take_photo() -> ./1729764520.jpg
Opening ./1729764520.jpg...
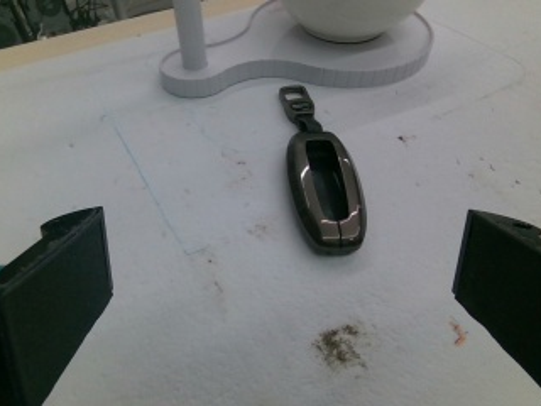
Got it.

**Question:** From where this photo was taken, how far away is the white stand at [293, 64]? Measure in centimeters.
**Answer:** Around 30.2 centimeters.

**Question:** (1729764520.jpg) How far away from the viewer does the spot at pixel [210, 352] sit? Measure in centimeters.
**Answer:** Looks like 16.3 centimeters.

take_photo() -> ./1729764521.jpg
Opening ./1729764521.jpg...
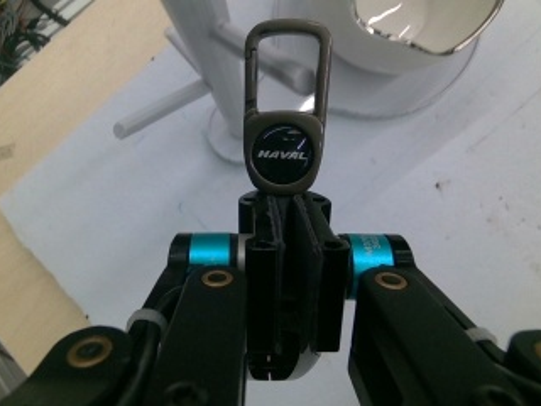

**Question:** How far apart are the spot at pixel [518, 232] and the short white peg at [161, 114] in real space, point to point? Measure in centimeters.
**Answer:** Somewhere around 31.4 centimeters.

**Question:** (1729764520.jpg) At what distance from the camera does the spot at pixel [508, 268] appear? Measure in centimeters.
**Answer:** About 8.1 centimeters.

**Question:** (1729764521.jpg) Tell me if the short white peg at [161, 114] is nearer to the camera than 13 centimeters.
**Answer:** No.

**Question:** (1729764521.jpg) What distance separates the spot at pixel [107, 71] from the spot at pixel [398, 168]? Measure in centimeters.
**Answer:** Looks like 27.6 centimeters.

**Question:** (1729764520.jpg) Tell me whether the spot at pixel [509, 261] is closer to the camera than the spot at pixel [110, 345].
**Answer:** Yes.

